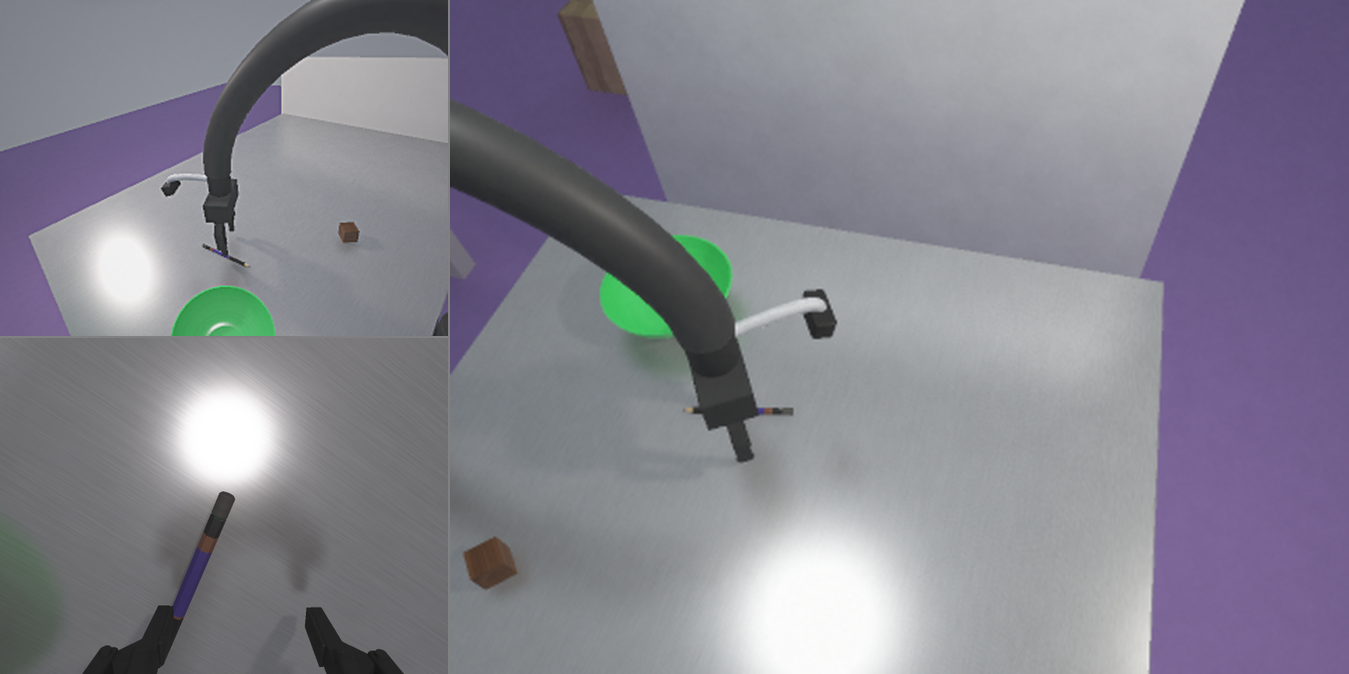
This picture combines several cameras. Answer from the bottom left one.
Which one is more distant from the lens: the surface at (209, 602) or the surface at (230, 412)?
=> the surface at (209, 602)
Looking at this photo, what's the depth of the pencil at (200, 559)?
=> about 169 mm
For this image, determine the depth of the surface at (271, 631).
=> about 192 mm
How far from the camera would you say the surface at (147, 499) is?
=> about 168 mm
